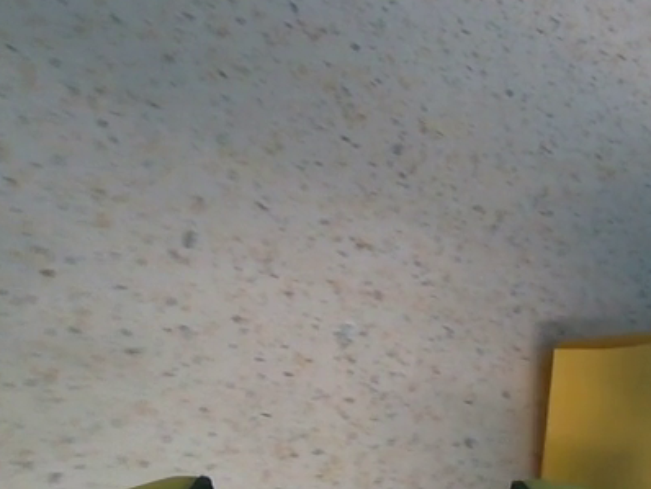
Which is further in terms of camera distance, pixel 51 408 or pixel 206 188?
pixel 206 188

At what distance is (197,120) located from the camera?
202mm

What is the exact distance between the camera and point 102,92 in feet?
0.620

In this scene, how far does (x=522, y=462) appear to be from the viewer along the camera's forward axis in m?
0.261

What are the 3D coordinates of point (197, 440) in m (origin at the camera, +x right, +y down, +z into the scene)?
(-0.040, 0.061, 0.198)

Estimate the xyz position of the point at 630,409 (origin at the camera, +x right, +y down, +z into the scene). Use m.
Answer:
(0.134, 0.073, 0.270)

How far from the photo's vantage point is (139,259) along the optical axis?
7.55 inches

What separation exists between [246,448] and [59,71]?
0.416 feet

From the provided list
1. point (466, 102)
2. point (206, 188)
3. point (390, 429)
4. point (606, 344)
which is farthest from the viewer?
point (606, 344)

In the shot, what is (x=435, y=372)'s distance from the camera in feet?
0.792

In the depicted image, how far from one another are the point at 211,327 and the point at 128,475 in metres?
0.050

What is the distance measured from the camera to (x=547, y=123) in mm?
274

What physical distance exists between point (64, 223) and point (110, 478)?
7.5 cm

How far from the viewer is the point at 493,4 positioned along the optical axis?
26.1 cm

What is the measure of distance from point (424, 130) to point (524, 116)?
0.053 m

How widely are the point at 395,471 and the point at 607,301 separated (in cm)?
13.3

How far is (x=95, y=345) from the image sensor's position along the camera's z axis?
0.607 ft

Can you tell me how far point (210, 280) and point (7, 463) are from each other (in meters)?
0.076

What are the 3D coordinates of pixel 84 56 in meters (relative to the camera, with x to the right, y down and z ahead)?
(-0.069, -0.054, 0.187)

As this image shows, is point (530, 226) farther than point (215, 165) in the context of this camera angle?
Yes

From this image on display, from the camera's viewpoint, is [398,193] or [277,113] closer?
[277,113]

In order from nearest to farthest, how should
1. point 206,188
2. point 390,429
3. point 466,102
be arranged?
point 206,188
point 390,429
point 466,102

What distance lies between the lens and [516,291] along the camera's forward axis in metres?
0.262
